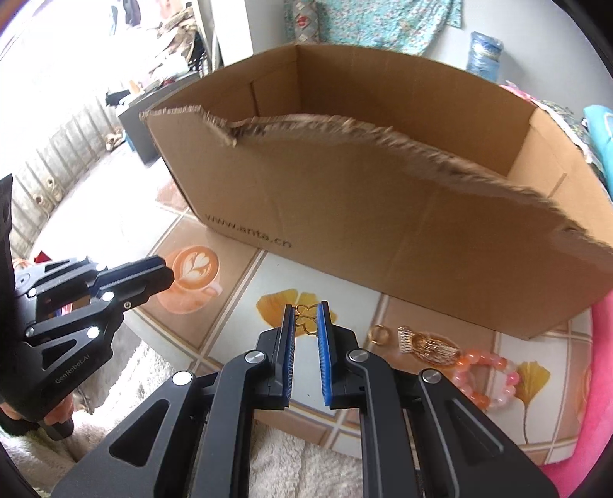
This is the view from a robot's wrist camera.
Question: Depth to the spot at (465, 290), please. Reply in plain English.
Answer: 108 millimetres, roughly.

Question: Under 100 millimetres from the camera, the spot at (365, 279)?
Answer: no

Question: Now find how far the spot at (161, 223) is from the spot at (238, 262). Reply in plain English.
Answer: 103 millimetres

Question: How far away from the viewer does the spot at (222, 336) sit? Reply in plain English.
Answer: Approximately 143 millimetres.

